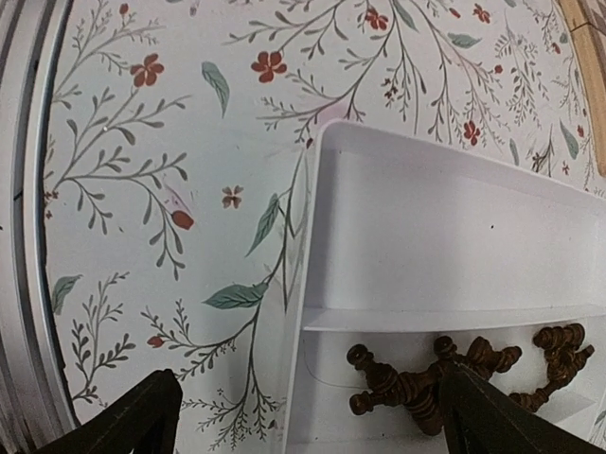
The lateral move that lines the hand up with the board seen at (426, 236) is 6.4 cm to the right.
In gripper coordinates, the vertical delta from the gripper's pointing axis to the board seen at (426, 236) is 1.2 cm up.
Projected onto the approach axis, the distance from the fingertips to the board seen at (426, 236) comes to 8.2 cm.
